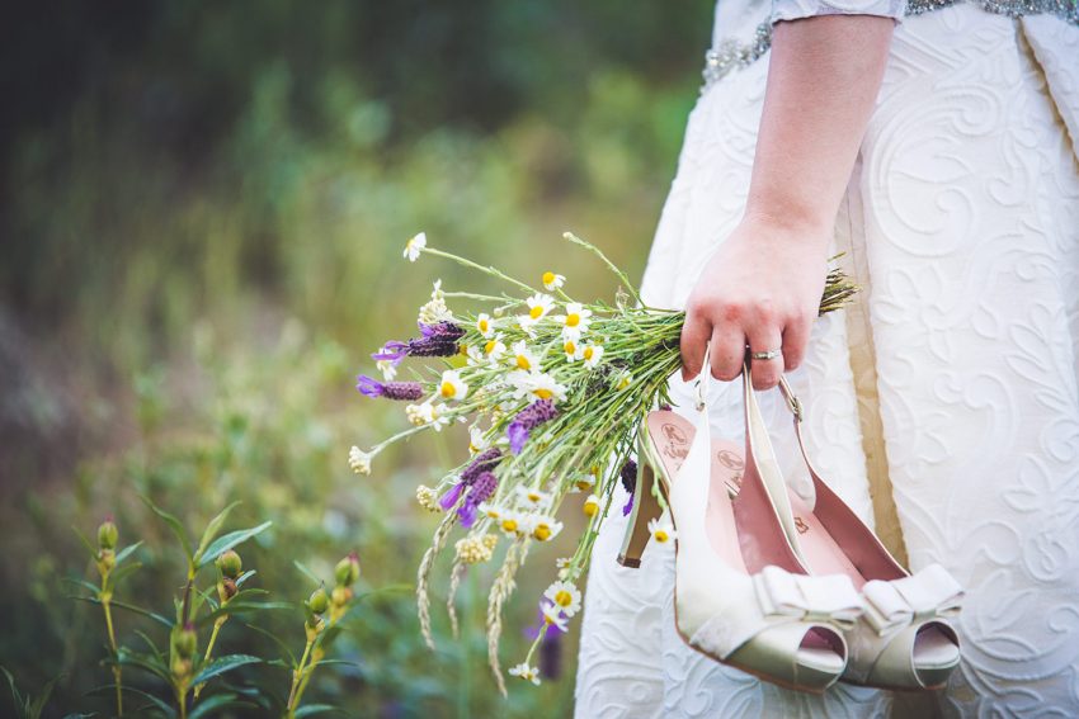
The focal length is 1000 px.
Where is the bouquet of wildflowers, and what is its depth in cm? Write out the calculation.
Pixel: (532, 424)
Endpoints: (433, 644), (601, 252)
Apparent size = √((601 - 433)² + (644 - 252)²) = 426 px
True size ≈ 29.5 cm
Depth = focal length × true size / apparent size = 1000 × 29.5 / 426 = 69.2 cm
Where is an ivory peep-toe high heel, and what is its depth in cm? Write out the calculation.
Pixel: (734, 564)
Endpoints: (642, 425), (823, 689)
Apparent size = √((823 - 642)² + (689 - 425)²) = 320 px
True size ≈ 18.8 cm
Depth = focal length × true size / apparent size = 1000 × 18.8 / 320 = 58.8 cm
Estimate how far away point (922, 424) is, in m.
0.67
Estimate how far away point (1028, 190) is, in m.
0.69
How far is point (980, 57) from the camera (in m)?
0.72
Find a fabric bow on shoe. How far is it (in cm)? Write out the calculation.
Pixel: (809, 596)
Endpoints: (754, 586), (863, 608)
Apparent size = √((863 - 754)² + (608 - 586)²) = 111 px
True size ≈ 6.4 cm
Depth = focal length × true size / apparent size = 1000 × 6.4 / 111 = 57.7 cm
